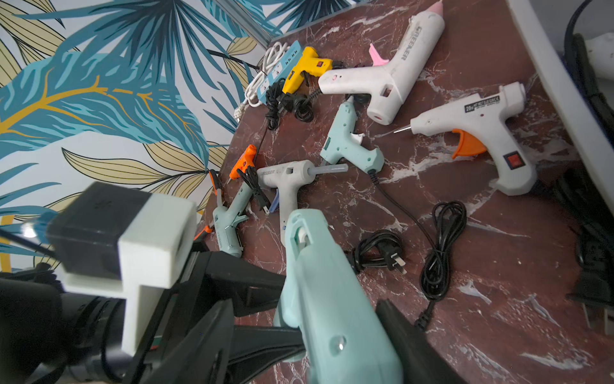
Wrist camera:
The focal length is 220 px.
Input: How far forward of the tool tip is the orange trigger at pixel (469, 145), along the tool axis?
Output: approximately 17.0 centimetres
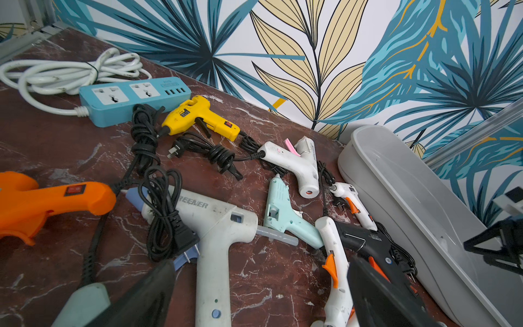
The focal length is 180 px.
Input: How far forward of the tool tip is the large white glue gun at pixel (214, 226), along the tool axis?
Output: approximately 10.5 centimetres
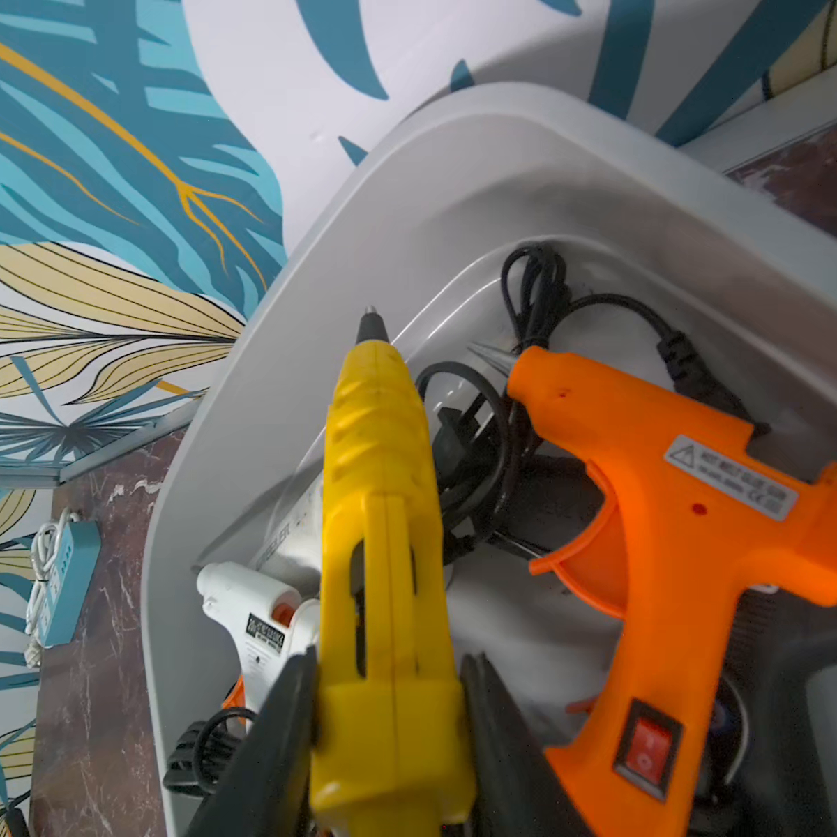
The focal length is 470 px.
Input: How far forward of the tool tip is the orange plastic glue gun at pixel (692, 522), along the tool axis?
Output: approximately 3.6 centimetres
